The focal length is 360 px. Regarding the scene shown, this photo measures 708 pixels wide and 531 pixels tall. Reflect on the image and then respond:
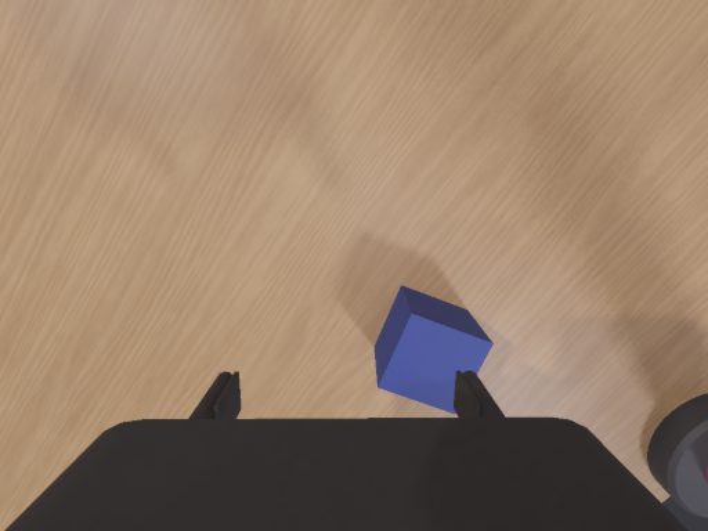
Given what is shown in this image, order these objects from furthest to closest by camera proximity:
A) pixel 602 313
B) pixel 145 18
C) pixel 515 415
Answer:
pixel 515 415 > pixel 602 313 > pixel 145 18

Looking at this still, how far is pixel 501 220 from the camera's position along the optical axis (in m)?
0.215

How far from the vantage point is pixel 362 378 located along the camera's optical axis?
243 millimetres

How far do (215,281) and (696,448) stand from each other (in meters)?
0.323

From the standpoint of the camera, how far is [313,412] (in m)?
0.251

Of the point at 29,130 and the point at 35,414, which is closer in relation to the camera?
the point at 29,130

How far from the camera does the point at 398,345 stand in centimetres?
18.7

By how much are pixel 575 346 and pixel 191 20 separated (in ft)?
0.968

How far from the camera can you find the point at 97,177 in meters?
0.211

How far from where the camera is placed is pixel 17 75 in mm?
197

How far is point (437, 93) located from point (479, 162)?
4.4 centimetres

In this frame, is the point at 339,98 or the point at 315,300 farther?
the point at 315,300

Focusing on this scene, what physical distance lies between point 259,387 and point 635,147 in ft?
0.888

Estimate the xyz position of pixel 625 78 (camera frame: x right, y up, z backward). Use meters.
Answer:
(0.145, 0.100, -0.194)

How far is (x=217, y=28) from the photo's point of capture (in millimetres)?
190

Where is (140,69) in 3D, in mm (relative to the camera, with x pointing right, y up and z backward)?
(-115, 105, -196)

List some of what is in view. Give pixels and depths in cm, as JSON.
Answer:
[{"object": "block", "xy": [427, 349], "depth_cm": 18.7}]

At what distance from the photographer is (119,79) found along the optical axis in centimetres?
19.7
